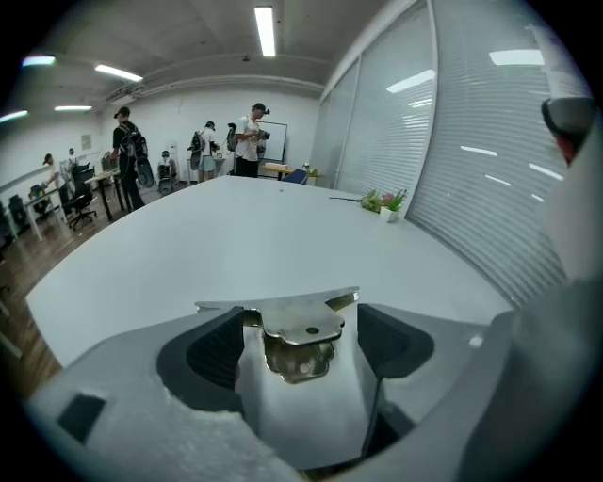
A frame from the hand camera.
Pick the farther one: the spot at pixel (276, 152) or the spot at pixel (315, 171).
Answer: The spot at pixel (276, 152).
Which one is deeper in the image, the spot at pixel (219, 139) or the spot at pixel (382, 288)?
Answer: The spot at pixel (219, 139).
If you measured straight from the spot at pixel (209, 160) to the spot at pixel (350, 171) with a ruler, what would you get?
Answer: 2.98 meters.
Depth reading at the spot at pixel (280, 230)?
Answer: 0.28 meters.
